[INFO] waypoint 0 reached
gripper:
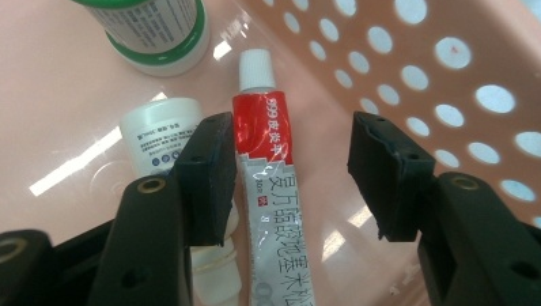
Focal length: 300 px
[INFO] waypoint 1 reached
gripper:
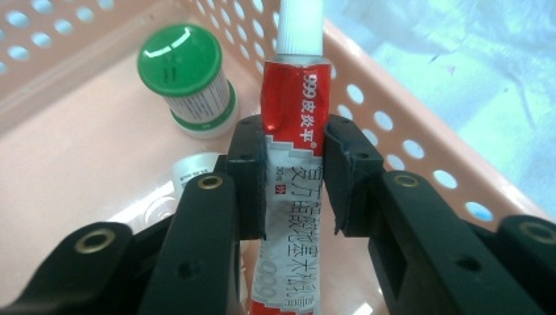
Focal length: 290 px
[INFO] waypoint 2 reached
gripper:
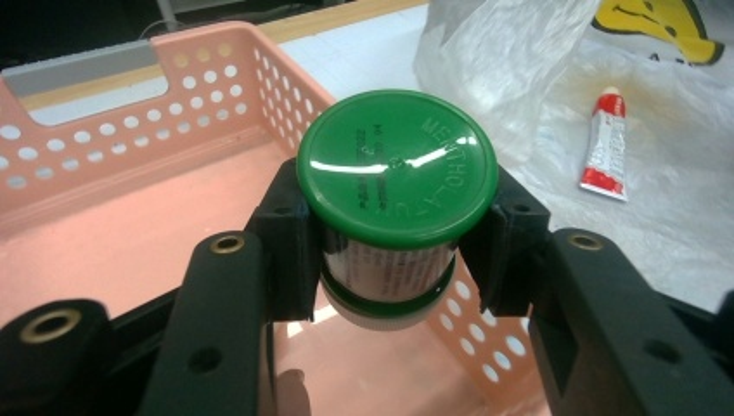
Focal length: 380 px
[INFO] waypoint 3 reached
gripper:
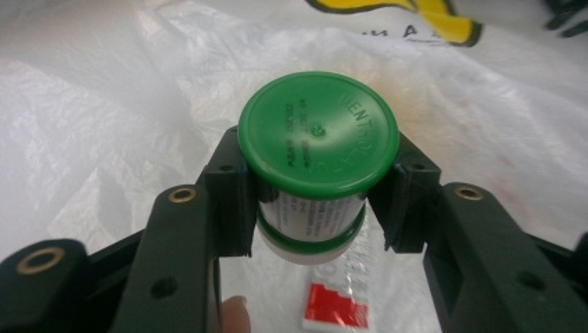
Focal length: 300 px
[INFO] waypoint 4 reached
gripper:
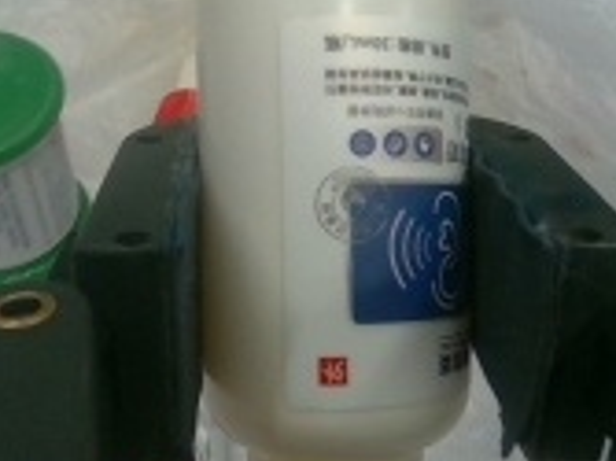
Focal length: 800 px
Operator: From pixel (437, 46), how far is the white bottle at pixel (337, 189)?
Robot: 2.0 cm
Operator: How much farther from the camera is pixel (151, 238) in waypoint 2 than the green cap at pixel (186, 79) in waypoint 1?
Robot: 11.0 cm
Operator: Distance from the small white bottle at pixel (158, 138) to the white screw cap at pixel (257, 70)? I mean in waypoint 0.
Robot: 4.5 cm
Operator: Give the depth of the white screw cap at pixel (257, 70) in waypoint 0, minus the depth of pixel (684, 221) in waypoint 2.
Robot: -14.6 cm
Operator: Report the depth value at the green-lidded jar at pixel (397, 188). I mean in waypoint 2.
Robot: 6.7 cm
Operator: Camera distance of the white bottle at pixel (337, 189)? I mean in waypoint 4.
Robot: 8.6 cm
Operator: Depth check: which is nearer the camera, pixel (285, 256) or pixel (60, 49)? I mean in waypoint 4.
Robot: pixel (285, 256)
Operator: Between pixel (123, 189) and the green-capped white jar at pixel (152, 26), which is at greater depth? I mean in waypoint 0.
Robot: pixel (123, 189)
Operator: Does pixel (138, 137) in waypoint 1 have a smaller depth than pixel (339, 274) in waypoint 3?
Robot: no
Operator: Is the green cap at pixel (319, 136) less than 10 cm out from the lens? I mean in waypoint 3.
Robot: yes
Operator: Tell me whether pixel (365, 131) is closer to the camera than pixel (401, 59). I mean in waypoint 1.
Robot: yes
